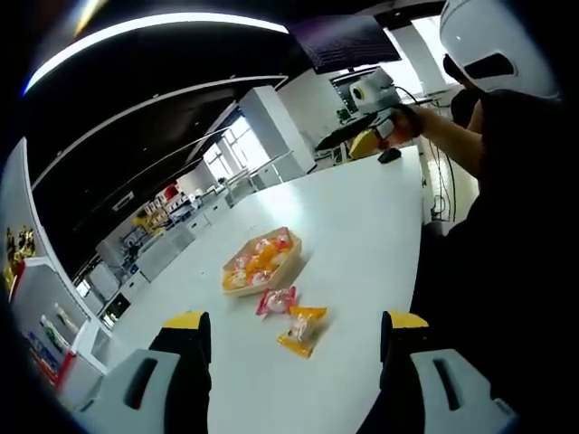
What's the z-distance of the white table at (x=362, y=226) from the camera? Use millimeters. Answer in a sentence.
In this image, the depth of the white table at (x=362, y=226) is roughly 367 mm.

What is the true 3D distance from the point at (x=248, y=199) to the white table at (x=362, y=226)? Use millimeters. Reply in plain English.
Straight-line distance, the point at (x=248, y=199) to the white table at (x=362, y=226): 1030 mm.

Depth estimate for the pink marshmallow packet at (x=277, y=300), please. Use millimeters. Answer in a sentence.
The depth of the pink marshmallow packet at (x=277, y=300) is 272 mm.

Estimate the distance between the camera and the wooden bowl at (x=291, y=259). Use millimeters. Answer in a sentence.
Measured from the camera, the wooden bowl at (x=291, y=259) is 360 mm away.

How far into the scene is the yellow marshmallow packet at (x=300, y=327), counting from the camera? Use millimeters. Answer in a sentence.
From the lens, the yellow marshmallow packet at (x=300, y=327) is about 209 mm away.

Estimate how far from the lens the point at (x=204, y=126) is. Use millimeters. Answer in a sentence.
The range from the camera to the point at (x=204, y=126) is 4323 mm.

